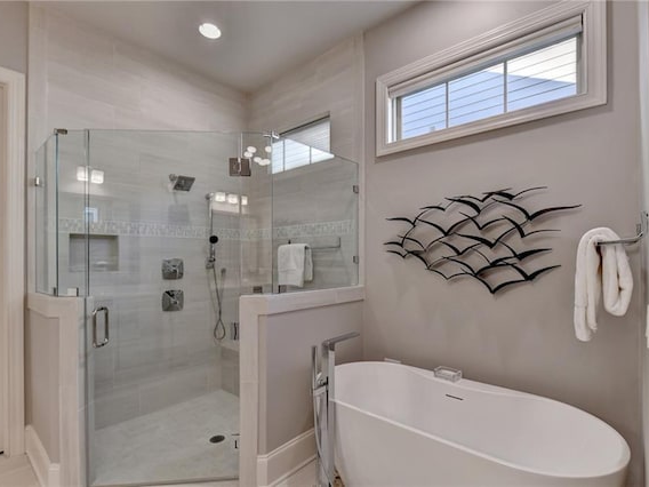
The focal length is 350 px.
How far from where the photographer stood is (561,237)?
1821 mm

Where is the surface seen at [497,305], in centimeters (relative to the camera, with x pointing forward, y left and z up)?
(202, -99, -36)

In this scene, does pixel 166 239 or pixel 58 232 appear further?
pixel 166 239

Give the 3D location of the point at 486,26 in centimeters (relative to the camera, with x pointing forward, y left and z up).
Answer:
(210, -96, 129)

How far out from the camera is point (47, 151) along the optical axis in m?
2.16

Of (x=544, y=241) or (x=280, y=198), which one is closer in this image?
(x=544, y=241)

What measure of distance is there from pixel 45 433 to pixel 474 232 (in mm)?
2751

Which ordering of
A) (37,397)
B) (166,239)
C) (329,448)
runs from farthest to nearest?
1. (166,239)
2. (37,397)
3. (329,448)

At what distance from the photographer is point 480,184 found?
2090mm

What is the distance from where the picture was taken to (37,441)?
2049mm

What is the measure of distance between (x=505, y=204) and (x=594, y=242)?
52cm

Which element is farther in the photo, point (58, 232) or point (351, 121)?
point (351, 121)

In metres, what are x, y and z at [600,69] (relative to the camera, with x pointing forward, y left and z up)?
(1.70, -1.32, 0.83)

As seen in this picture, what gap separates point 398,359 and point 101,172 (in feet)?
7.84

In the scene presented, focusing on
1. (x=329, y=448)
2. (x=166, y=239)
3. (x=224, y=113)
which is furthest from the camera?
(x=224, y=113)

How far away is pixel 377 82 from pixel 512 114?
100 cm

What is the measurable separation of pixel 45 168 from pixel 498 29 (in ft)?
9.56

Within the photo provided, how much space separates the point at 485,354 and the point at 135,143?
266cm

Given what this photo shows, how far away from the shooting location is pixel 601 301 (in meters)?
1.68

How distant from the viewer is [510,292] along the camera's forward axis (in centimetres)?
198

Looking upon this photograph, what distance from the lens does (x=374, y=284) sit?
2579 mm

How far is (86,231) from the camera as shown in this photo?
225 centimetres

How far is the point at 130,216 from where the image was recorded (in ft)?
8.25
